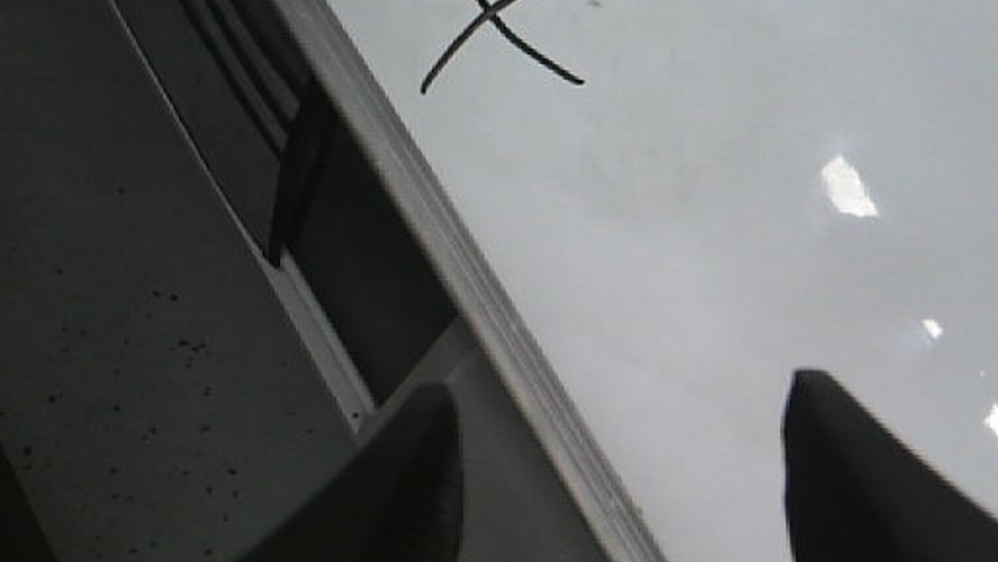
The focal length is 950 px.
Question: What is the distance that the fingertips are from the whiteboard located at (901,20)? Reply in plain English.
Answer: 22.5cm from the fingertips.

